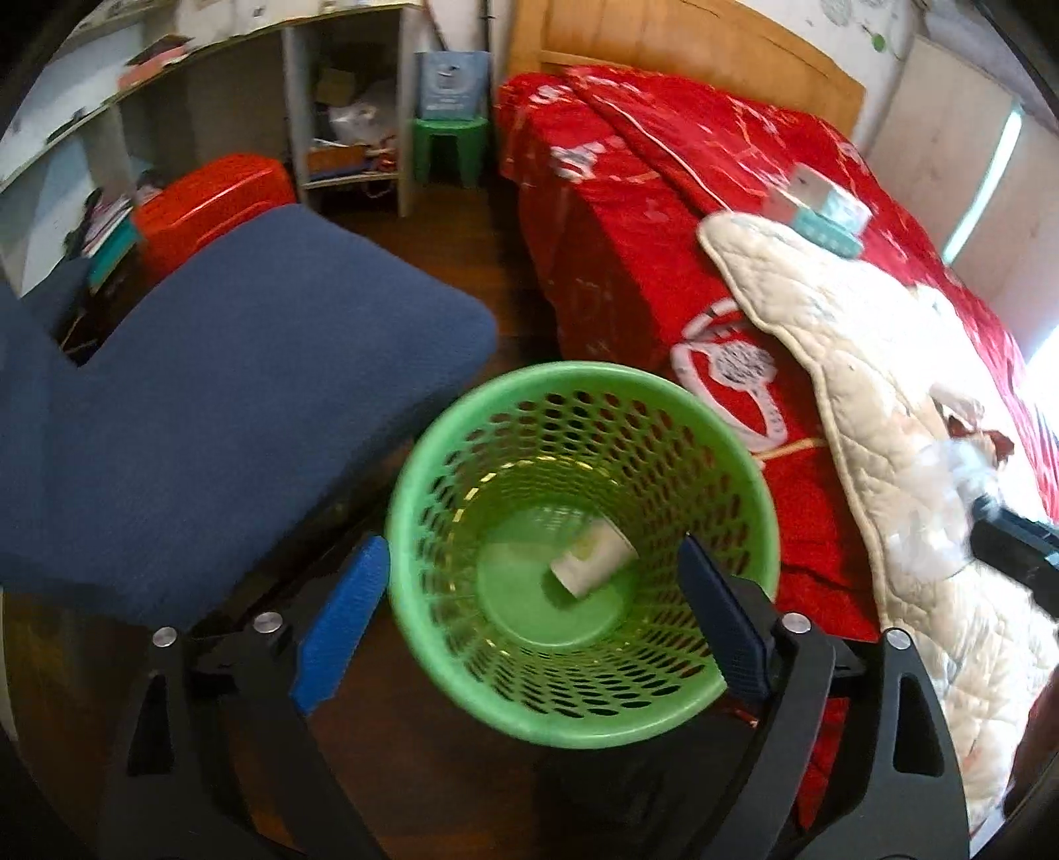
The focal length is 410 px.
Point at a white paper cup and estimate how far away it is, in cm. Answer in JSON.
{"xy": [601, 550], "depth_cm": 41.4}
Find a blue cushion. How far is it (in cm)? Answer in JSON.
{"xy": [292, 350], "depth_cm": 30.8}
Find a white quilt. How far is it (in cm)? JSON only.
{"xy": [873, 341], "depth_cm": 28.6}
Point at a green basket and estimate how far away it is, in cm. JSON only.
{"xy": [546, 449], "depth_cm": 39.1}
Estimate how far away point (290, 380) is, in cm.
29.3
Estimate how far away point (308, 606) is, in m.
0.08
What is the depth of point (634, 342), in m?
0.44
